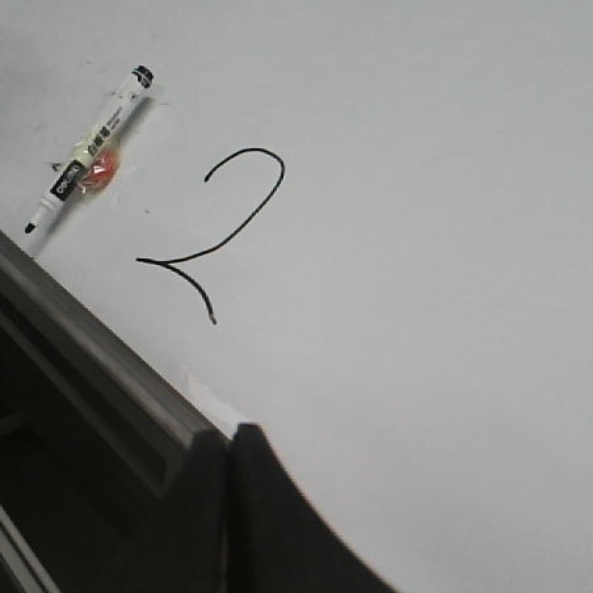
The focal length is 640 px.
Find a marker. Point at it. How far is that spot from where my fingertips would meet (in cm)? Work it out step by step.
Where the fingertips would meet: pixel (239, 474), depth ≈ 11.7 cm
Marker: pixel (130, 93), depth ≈ 45.5 cm
Ahead = object depth - fingertip depth = 45.5 - 11.7 = 33.8 cm
Right of the fingertips ≈ -7.5 cm
Down from the fingertips ≈ -17.7 cm
Distance = sqrt(ahead^2 + right^2 + down^2) = sqrt(33.8^2 + (-7.5)^2 + (-17.7)^2) = 38.9 cm
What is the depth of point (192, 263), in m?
0.387
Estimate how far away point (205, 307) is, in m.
0.369
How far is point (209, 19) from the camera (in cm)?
47.4
